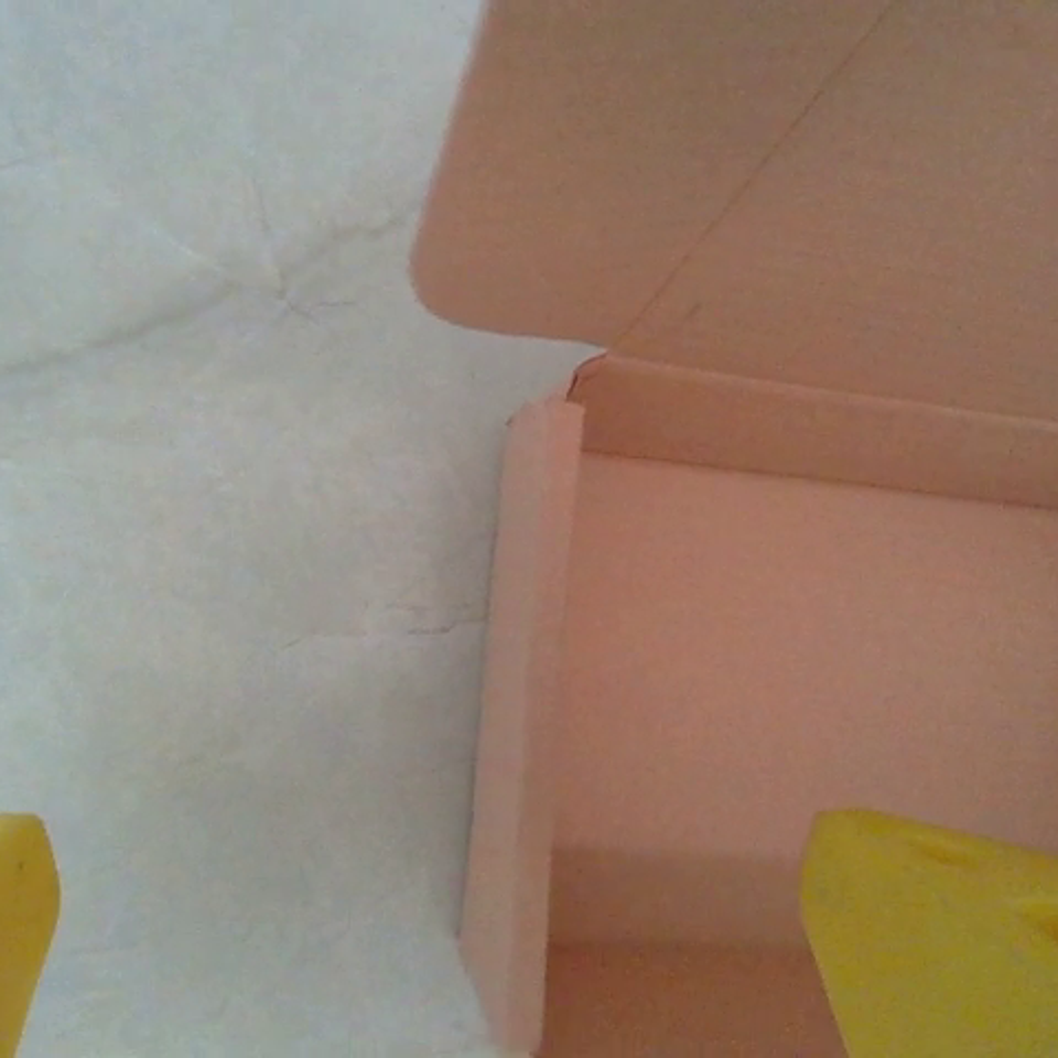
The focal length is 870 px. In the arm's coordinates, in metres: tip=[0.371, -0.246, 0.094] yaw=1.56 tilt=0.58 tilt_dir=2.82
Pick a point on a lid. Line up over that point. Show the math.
Lid: at (851, 197)
Going straight down, the gripper lands at: (348, 753)
Gap right in the picture ≈ 0.038 m
Gap up in the picture ≈ 0.066 m
Picture right, in the arm's axes = (cos(yaw), sin(yaw)) = (cos(1.56), sin(1.56)) = (0.011, 1.000)
Picture up, in the arm's axes = (-sin(yaw), cos(yaw)) = (-1.000, 0.011)
Move = gap right × picture right + gap up × picture up = 0.038 × (0.011, 1.000) + 0.066 × (-1.000, 0.011) = (-0.066, 0.039) m
Goal = tip + move = (0.371, -0.246) + (-0.066, 0.039) = (0.305, -0.207) m
Length of the move = √((-0.066)² + 0.039²) = 0.077 m
Lined up already (within 0.02 m)? 0.077 ≥ 0.02, so no
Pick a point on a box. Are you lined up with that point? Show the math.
Box: at (816, 538)
Going straight down, the gripper lands at: (348, 753)
Gap right in the picture ≈ 0.099 m
Gap up in the picture ≈ 0.042 m
Picture right, in the arm's axes = (cos(yaw), sin(yaw)) = (cos(1.56), sin(1.56)) = (0.011, 1.000)
Picture up, in the arm's axes = (-sin(yaw), cos(yaw)) = (-1.000, 0.011)
Move = gap right × picture right + gap up × picture up = 0.099 × (0.011, 1.000) + 0.042 × (-1.000, 0.011) = (-0.041, 0.099) m
Goal = tip + move = (0.371, -0.246) + (-0.041, 0.099) = (0.330, -0.147) m
Length of the move = √((-0.041)² + 0.099²) = 0.107 m
Lined up (within 0.02 m)? 0.107 ≥ 0.02, so no
